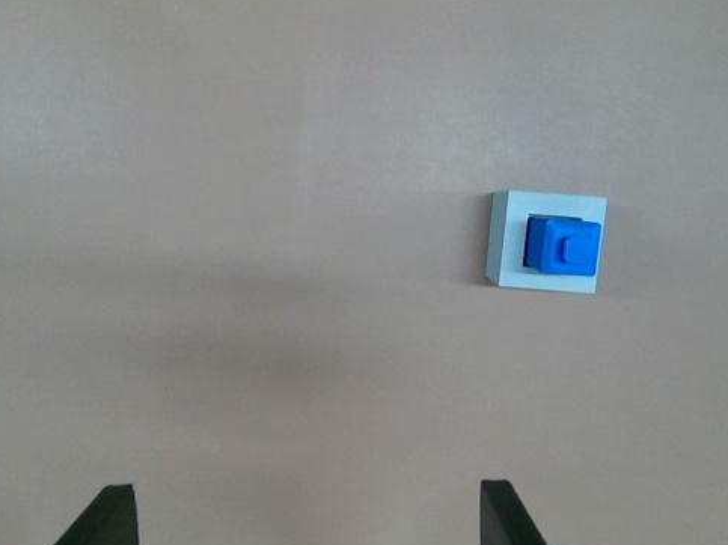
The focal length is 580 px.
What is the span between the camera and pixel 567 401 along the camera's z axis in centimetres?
64.7

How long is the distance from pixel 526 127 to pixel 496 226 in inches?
4.46

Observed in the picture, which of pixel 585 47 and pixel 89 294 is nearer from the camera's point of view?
pixel 585 47

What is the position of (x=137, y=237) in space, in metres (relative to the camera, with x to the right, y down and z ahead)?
(-0.252, -0.039, 0.641)

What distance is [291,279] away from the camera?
64.1cm

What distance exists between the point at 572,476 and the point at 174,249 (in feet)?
1.693

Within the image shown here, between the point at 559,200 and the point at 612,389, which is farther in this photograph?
the point at 612,389

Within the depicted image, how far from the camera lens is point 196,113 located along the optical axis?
0.622 m

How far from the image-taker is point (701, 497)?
2.150ft

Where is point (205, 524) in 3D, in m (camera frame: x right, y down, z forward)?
(-0.189, 0.301, 0.682)

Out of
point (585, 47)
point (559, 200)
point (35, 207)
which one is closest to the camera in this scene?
point (559, 200)

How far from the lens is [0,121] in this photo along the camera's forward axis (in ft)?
2.069

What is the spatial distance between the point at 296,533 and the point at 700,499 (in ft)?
1.520

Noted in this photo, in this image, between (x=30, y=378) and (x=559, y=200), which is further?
(x=30, y=378)

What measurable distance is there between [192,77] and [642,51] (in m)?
0.469

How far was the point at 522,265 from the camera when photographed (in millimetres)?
554

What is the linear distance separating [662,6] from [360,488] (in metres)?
0.608

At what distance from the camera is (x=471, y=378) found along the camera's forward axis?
648 millimetres

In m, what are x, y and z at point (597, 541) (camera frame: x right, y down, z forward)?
(0.269, 0.310, 0.666)

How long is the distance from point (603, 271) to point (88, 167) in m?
0.574

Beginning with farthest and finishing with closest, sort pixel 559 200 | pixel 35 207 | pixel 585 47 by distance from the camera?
1. pixel 35 207
2. pixel 585 47
3. pixel 559 200

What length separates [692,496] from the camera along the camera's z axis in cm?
65.5

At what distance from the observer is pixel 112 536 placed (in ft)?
0.406
